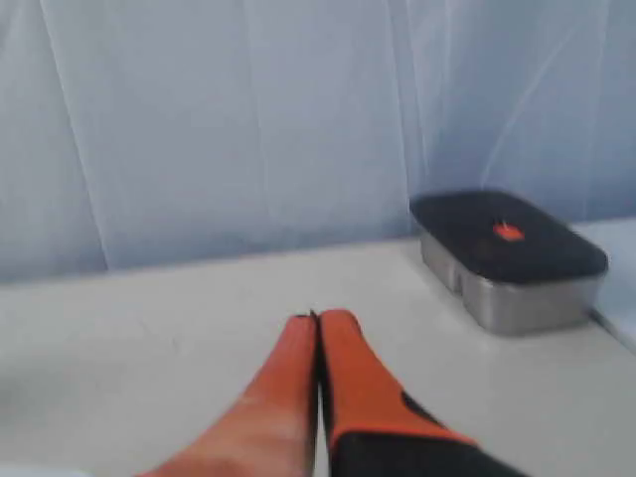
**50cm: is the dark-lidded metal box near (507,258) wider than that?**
no

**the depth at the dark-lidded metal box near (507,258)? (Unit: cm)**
51.0cm

